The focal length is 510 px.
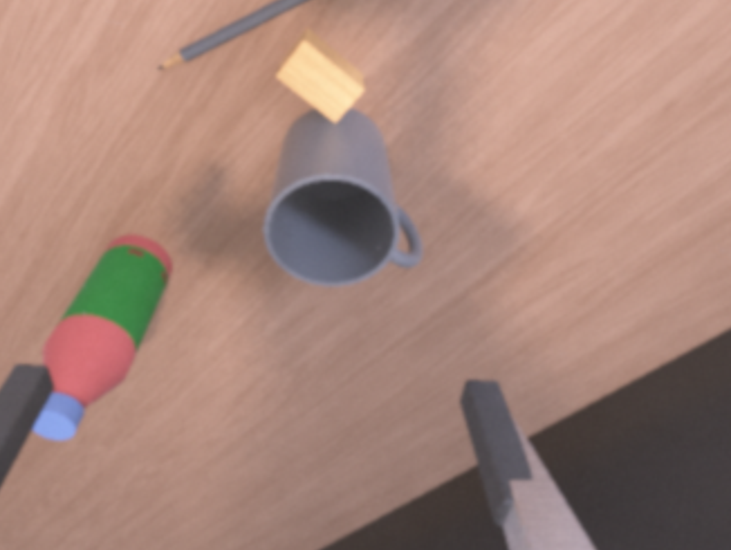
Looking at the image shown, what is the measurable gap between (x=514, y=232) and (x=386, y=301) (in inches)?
5.00

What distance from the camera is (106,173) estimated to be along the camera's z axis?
1.244 feet

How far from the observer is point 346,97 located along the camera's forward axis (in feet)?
1.04

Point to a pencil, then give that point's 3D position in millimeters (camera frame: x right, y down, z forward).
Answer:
(261, 16), at (-67, -167, 304)

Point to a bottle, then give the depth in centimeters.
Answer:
(102,331), 33.8 centimeters

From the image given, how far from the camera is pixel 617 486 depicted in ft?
1.96

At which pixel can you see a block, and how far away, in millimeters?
[321,75], 306 millimeters

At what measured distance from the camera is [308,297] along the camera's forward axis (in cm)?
47.0

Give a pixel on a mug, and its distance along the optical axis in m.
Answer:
[337,212], 0.385 m

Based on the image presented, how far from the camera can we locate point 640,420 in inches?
24.04

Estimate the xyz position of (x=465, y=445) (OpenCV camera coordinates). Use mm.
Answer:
(108, 188, 619)

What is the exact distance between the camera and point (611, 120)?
1.224 feet

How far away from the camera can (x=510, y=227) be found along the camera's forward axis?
42.9cm

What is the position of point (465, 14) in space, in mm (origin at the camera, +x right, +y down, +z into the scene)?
(64, -169, 320)

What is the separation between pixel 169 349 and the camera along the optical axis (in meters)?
0.51
